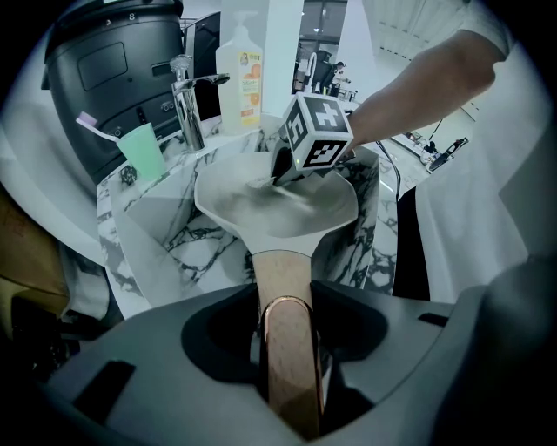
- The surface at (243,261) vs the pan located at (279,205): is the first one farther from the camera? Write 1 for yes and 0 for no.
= 0
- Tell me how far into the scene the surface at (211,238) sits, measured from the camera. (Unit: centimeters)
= 27.8
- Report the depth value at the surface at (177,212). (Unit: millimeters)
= 247
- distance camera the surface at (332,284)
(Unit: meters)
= 0.078
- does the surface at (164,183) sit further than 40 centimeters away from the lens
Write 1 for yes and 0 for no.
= 0
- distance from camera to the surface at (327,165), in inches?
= 7.5
